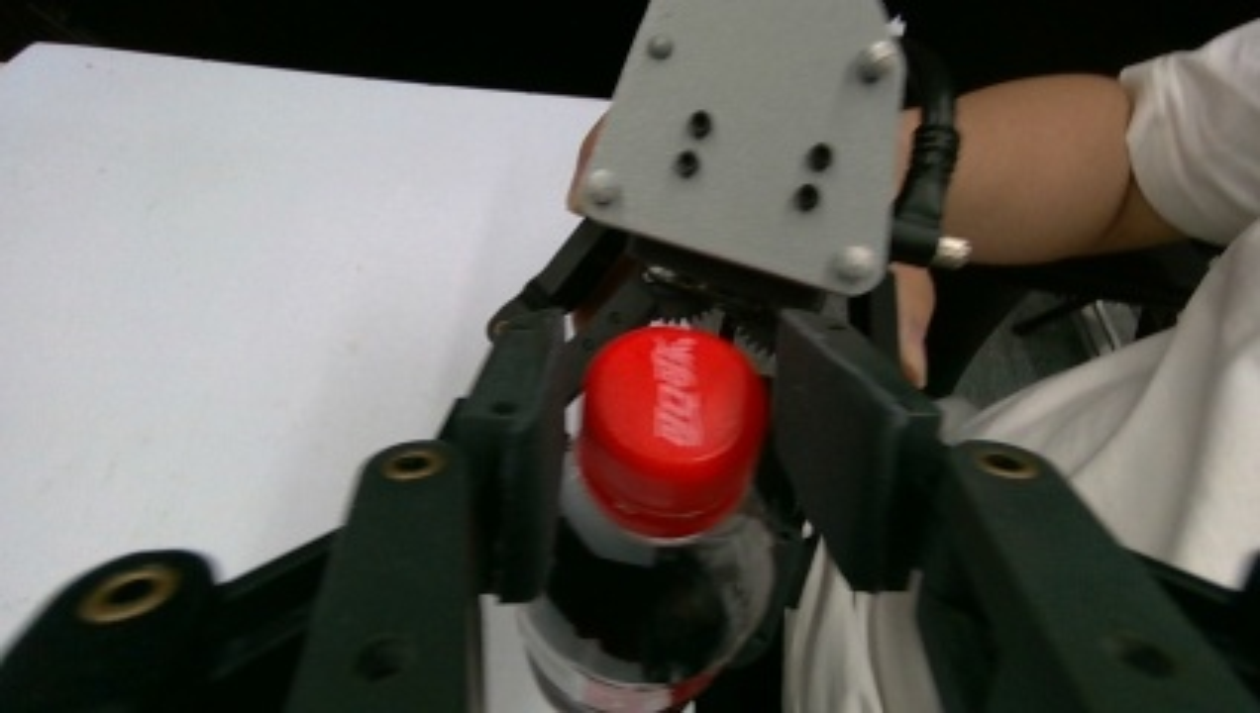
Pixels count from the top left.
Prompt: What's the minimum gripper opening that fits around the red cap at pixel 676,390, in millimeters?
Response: 27 millimeters

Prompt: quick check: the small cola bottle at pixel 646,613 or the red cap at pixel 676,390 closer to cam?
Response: the red cap

